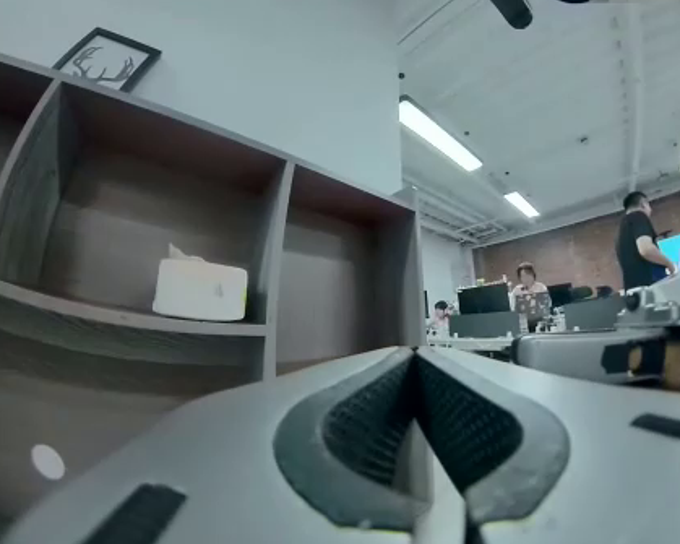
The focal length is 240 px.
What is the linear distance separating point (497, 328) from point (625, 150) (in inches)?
115.55

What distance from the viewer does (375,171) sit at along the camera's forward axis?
58.6cm

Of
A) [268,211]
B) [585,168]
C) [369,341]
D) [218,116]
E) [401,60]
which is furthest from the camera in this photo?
[585,168]

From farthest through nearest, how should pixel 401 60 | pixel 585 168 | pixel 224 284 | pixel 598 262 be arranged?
pixel 598 262, pixel 585 168, pixel 401 60, pixel 224 284

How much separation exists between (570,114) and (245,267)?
9.795 ft

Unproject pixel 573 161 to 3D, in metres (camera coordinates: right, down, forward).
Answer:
(2.984, -1.340, 2.000)

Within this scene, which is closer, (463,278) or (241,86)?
(241,86)

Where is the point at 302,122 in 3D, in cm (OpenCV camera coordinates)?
(-9.7, -32.1, 48.4)

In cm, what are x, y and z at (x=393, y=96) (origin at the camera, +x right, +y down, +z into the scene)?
(15.3, -58.1, 66.6)

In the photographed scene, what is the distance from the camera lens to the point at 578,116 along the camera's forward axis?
1.351 metres

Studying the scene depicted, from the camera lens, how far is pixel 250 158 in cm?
31.2

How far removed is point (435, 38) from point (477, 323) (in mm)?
2481

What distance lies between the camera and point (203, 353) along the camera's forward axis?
1.171ft

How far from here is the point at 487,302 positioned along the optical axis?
6.753 ft

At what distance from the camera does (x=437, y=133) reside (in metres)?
1.674

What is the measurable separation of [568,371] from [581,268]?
458.8 centimetres

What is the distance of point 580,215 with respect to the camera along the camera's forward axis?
279.2 cm

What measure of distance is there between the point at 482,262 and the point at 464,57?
150.67 inches

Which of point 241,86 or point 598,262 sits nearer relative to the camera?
point 241,86

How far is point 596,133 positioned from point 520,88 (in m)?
1.299

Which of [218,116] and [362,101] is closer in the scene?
[218,116]

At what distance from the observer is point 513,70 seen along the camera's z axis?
3.941 feet

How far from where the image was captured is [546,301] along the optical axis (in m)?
1.615
